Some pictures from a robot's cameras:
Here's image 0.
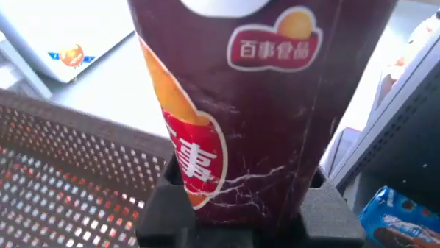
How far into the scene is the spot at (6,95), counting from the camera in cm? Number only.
25.8
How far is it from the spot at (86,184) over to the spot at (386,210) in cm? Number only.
48.8
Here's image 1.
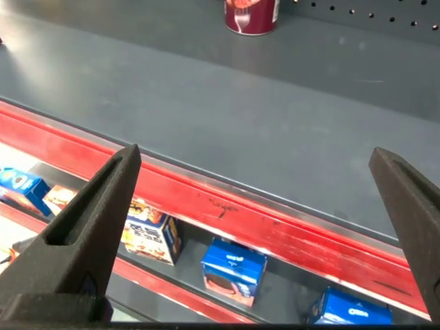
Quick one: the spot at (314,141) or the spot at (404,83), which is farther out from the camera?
spot at (404,83)
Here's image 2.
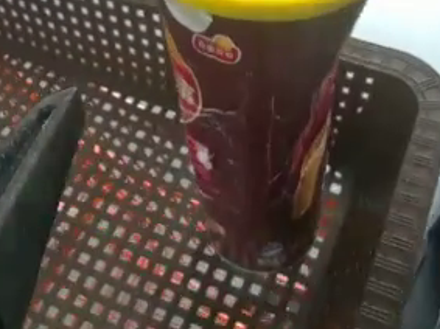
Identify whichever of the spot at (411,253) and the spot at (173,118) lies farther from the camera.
spot at (173,118)
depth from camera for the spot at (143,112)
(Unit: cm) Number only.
36.2
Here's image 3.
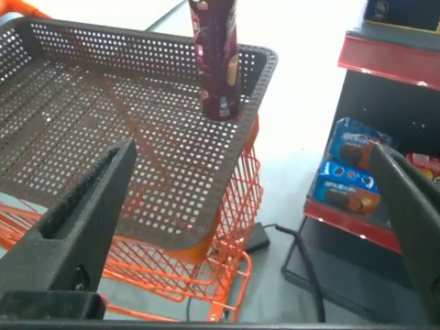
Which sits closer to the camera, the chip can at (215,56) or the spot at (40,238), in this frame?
spot at (40,238)
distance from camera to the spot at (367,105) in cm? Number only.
77.0
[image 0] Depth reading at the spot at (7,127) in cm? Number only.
27.2
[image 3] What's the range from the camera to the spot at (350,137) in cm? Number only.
69.3
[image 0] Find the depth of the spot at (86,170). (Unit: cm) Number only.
26.5
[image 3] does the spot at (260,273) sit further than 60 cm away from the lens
Yes.
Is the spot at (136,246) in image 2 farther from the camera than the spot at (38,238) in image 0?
Yes.
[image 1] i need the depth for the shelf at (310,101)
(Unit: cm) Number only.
32.3
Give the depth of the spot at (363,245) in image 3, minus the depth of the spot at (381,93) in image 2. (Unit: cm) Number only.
72.5
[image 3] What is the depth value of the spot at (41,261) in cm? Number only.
7.3
